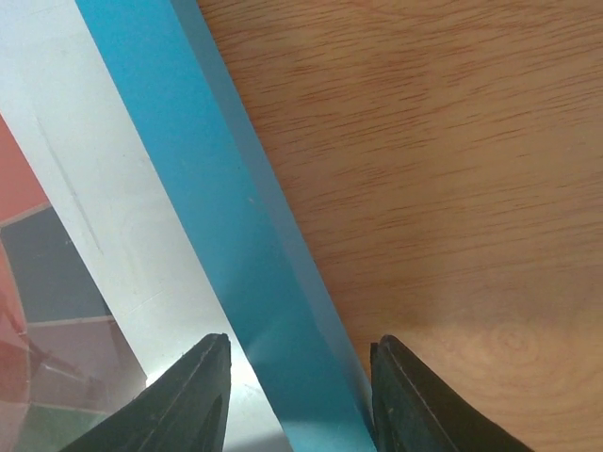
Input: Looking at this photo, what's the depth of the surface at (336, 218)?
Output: 4.1in
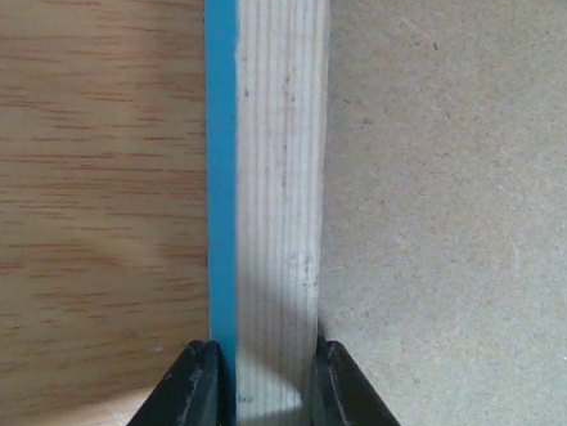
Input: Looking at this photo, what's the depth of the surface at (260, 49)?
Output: 2.7in
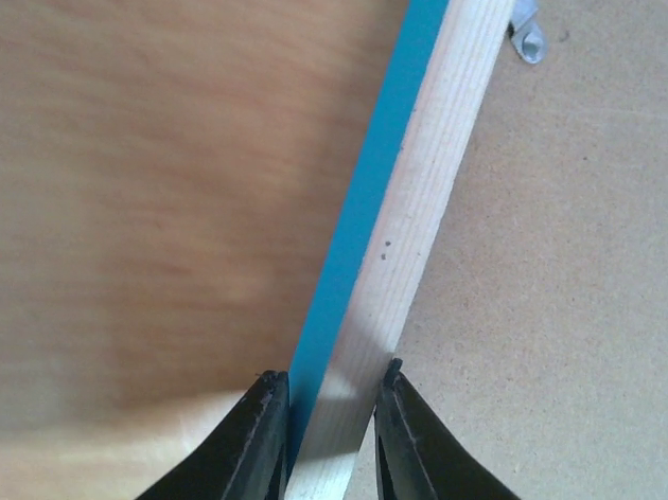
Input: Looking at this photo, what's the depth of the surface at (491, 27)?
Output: 3.1in
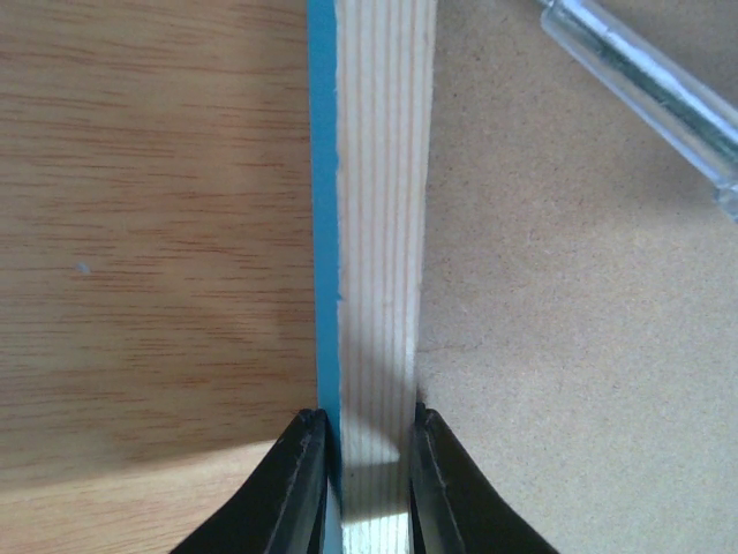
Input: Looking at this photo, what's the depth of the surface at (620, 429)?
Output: 4.5in
